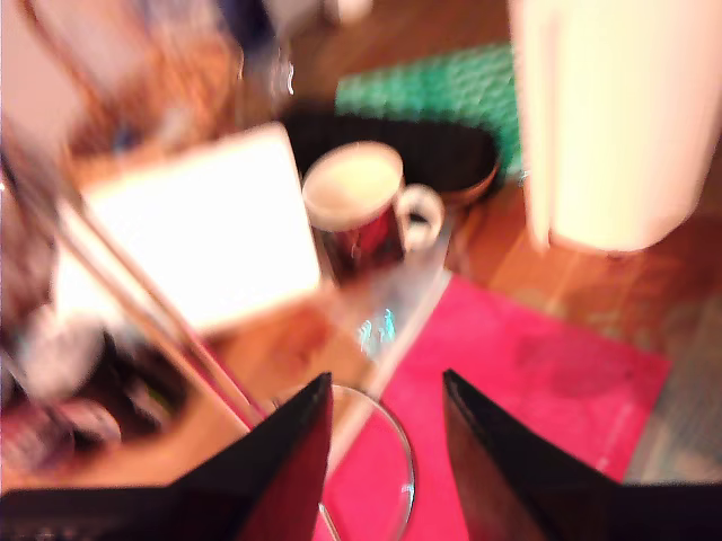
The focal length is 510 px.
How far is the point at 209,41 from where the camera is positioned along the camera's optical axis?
545mm

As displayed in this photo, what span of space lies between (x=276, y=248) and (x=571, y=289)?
227mm

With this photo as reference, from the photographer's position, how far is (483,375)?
14.15 inches

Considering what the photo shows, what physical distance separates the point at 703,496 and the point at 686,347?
0.332m

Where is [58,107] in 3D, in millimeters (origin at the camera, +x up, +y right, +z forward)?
(193, -354, 583)

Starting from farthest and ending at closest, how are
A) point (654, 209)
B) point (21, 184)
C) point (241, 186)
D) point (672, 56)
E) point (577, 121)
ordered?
point (21, 184) → point (241, 186) → point (654, 209) → point (577, 121) → point (672, 56)

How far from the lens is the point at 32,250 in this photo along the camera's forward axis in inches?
17.79

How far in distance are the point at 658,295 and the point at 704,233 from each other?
2.71 inches

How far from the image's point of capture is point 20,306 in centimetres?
45.2

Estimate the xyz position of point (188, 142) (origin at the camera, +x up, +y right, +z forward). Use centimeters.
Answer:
(11.9, -15.9, 45.3)

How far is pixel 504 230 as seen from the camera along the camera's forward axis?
439 millimetres

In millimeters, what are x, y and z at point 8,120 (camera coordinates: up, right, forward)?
(169, -389, 552)

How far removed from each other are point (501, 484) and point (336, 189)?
0.379 metres

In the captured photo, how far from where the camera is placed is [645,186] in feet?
1.070

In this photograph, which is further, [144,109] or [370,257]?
[144,109]

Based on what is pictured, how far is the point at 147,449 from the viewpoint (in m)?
0.396

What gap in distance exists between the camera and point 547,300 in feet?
1.264

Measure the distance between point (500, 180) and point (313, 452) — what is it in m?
0.400

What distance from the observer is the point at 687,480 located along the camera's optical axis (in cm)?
28.9

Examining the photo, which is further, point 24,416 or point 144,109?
point 144,109

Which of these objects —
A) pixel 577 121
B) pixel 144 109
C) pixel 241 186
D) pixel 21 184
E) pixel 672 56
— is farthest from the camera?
pixel 144 109

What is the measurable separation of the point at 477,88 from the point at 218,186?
0.916 ft

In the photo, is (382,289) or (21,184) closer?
(382,289)
